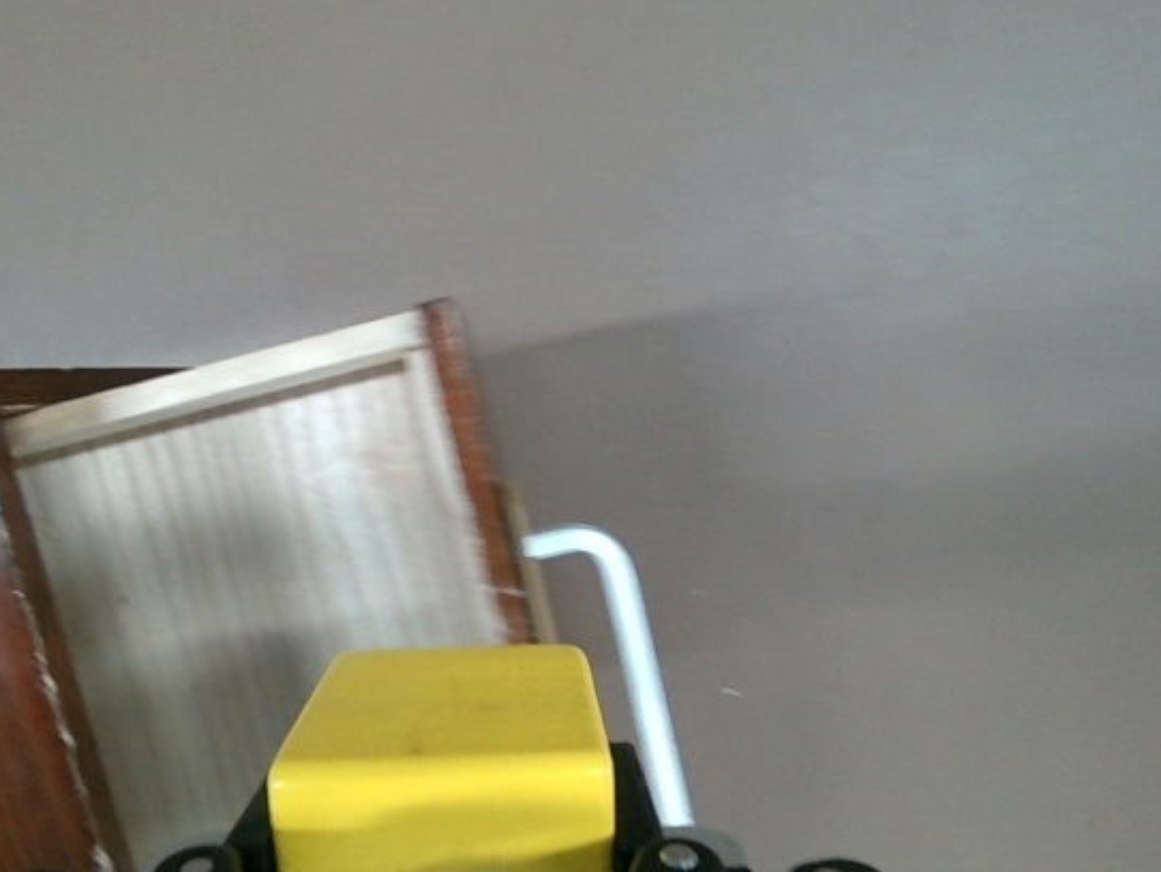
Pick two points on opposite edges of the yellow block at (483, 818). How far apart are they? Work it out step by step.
Real size ≈ 4.9 cm
Opposite edges: (273, 818), (613, 818)
Apparent size = 613 − 273 = 340 px
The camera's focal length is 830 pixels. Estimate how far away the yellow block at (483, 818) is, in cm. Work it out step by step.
Depth = focal length × real size / apparent size = 830 × 4.9 / 340 = 12.0 cm
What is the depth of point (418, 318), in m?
0.245
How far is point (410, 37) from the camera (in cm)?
39.4
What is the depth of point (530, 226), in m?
0.402
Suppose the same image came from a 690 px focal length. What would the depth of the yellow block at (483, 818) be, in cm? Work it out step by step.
Depth = focal length × real size / apparent size = 690 × 4.9 / 340 = 9.9 cm
